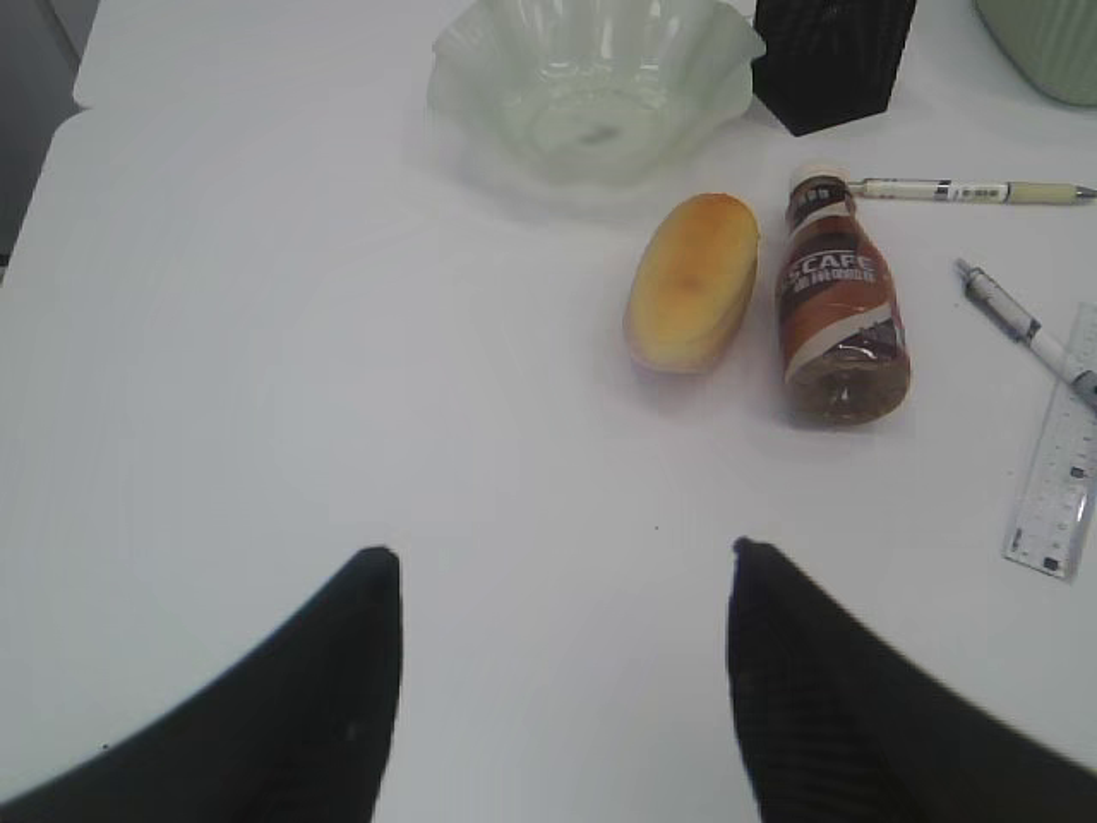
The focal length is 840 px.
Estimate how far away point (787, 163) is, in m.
0.556
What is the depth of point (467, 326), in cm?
48.2
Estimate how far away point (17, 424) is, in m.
0.461
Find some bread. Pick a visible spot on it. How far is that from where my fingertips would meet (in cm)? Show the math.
Where the fingertips would meet: pixel (564, 606), depth: about 12.0 cm
Bread: pixel (689, 278), depth: about 40.5 cm
Forward = object depth - fingertip depth = 40.5 - 12.0 = 28.5 cm
Right of the fingertips: about 6.5 cm
Down from the fingertips: about -8.2 cm
Total distance = sqrt(forward^2 + right^2 + down^2) = sqrt(28.5^2 + 6.5^2 + (-8.2)^2) = 30.4 cm
